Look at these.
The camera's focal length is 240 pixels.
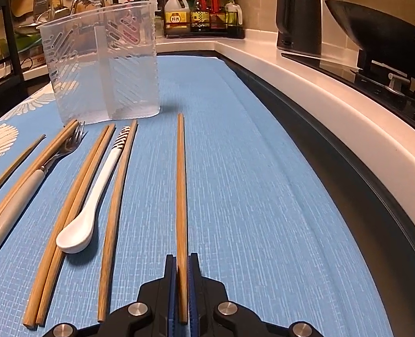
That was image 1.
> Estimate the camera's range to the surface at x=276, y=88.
14.8 inches
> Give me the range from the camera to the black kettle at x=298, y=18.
24.1 inches
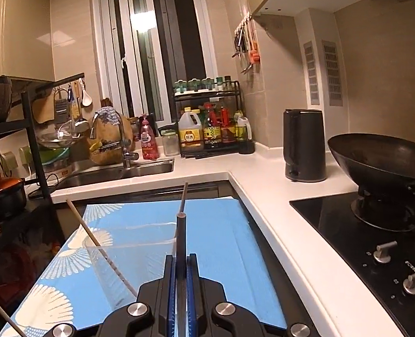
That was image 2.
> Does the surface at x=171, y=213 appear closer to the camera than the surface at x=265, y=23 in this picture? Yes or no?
yes
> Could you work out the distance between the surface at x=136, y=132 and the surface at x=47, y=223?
30.4 inches
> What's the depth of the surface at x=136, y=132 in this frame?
57.9 inches
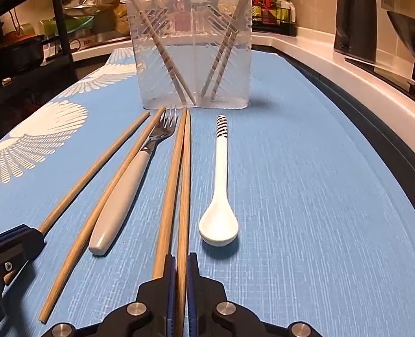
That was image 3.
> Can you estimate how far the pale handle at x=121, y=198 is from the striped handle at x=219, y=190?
2.6 inches
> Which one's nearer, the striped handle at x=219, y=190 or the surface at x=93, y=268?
the surface at x=93, y=268
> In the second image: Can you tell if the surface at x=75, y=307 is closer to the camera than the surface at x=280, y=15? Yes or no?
yes
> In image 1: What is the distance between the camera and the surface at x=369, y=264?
5.0 inches
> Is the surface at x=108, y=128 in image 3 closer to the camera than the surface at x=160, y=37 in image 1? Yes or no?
yes
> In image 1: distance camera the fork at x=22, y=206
5.9 inches
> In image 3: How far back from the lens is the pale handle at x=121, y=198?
5.9 inches
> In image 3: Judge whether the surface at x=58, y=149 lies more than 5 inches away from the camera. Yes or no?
yes
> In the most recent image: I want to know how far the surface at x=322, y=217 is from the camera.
6.0 inches
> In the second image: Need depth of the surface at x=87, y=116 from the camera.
55.8 inches
